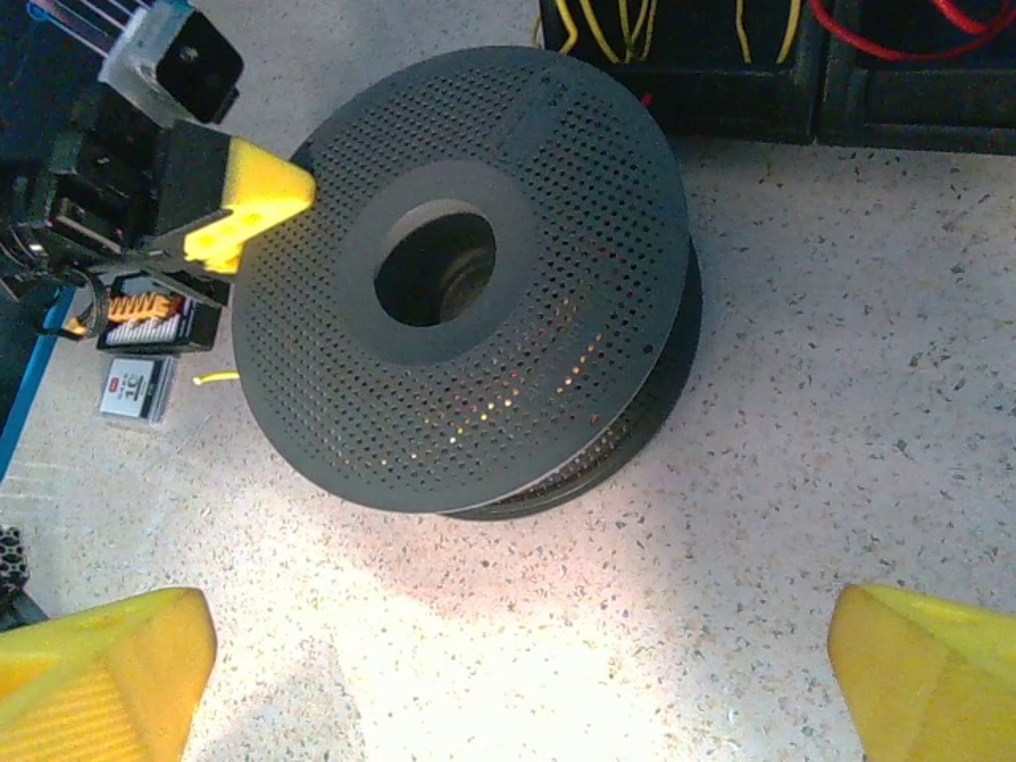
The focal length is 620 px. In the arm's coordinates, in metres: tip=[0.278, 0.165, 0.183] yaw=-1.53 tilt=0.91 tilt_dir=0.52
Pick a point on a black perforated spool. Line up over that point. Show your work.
Black perforated spool: at (453, 332)
Spot straight below the gripper: (751, 601)
Error right in the image ≈ -0.080 m
Error up in the image ≈ 0.097 m
Image right, in the arm's axes = (cos(yaw), sin(yaw)) = (cos(-1.53), sin(-1.53)) = (0.041, -0.999)
Image up, in the arm's axes = (-sin(yaw), cos(yaw)) = (0.999, 0.041)
Move = error right × image right + error up × image up = -0.080 × (0.041, -0.999) + 0.097 × (0.999, 0.041) = (0.094, 0.084) m
Target = tip + move = (0.278, 0.165) + (0.094, 0.084) = (0.372, 0.249) m
Length of the move = √(0.094² + 0.084²) = 0.126 m
Lined up before moving (within 0.02 m)? 0.126 ≥ 0.02, so no
